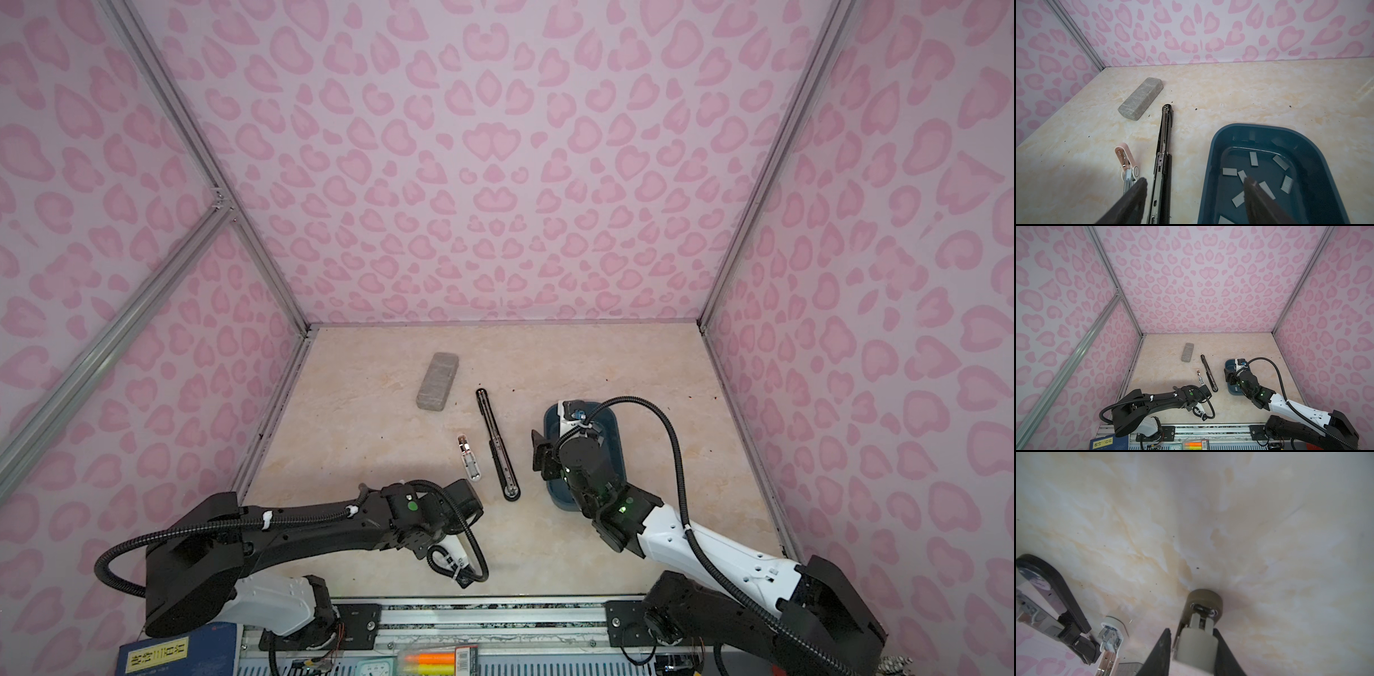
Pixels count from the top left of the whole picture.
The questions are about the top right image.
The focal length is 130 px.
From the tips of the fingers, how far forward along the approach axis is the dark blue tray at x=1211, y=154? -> About 95 millimeters
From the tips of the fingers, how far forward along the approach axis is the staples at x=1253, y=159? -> About 122 millimeters
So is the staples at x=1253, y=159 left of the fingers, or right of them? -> Right
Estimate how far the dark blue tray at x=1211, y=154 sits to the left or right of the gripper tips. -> Right by 31 millimeters
